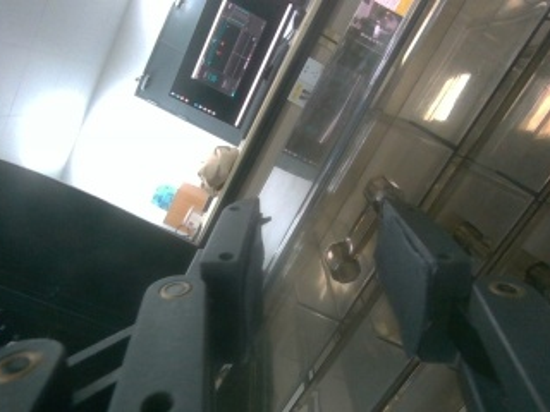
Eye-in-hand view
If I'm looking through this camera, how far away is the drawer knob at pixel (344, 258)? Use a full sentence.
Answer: Seen from the camera, the drawer knob at pixel (344, 258) lies at a depth of 0.10 meters.
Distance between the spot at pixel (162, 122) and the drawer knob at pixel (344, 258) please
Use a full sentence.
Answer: The straight-line distance between the spot at pixel (162, 122) and the drawer knob at pixel (344, 258) is 3.70 meters.
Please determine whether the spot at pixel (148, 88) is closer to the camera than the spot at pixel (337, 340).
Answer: no
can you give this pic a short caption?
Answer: robot gripper near clear drawers
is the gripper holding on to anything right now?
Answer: no, its jaws are open and there's nothing gripped between them.
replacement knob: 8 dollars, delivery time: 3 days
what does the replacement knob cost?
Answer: 8 dollars
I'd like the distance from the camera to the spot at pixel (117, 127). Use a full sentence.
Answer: From the look of it, the spot at pixel (117, 127) is 3.57 meters from the camera.
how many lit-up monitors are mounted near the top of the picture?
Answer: just one
